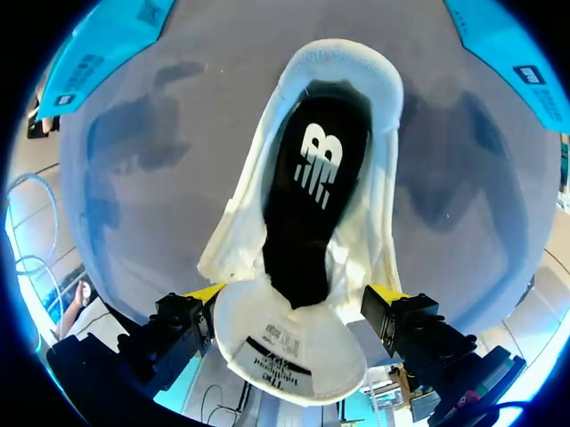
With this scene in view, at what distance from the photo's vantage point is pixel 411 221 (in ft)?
0.599

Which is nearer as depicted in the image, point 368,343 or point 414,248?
point 414,248

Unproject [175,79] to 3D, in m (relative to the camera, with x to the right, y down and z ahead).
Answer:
(-0.139, -0.160, 0.135)

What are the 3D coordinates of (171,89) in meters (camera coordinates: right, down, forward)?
(-0.145, -0.149, 0.140)

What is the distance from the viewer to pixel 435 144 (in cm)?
14.8

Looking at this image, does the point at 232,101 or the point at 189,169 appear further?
the point at 189,169

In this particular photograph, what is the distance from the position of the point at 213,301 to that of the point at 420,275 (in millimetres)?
251

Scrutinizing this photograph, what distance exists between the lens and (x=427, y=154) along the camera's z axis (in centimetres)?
15.3

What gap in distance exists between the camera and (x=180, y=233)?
0.210m

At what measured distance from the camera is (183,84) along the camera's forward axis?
139 millimetres

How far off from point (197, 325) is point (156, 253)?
0.244 metres

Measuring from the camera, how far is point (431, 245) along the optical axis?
192 millimetres

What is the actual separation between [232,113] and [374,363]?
528 mm

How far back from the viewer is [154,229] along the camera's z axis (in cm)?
21.2

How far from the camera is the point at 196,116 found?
0.154 meters

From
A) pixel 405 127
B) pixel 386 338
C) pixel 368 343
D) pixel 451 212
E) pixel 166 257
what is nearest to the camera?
pixel 386 338

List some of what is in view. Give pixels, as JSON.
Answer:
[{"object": "shoe", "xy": [236, 241]}, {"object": "black insole", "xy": [311, 187]}, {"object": "white tongue", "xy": [289, 342]}]

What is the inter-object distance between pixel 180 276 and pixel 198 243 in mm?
86
